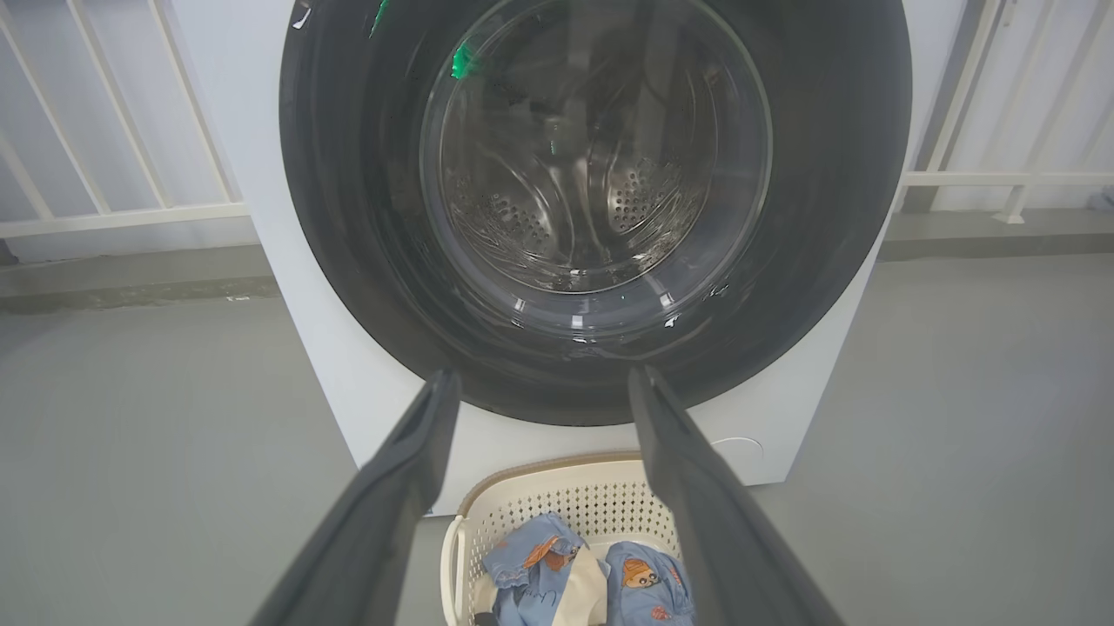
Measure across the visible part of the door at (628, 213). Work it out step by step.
Real span ≈ 47.6 cm
Endpoints: (298, 213), (886, 213)
Span in the image = 886 - 298 = 588 px
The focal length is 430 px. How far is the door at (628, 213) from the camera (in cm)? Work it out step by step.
Distance = focal length × real span / span in the image = 430 × 47.6 / 588 = 34.8 cm
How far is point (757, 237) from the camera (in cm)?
39.1
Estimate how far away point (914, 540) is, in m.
0.557
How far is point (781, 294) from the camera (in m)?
0.398
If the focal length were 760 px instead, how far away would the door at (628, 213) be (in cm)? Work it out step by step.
Distance = focal length × real span / span in the image = 760 × 47.6 / 588 = 61.5 cm
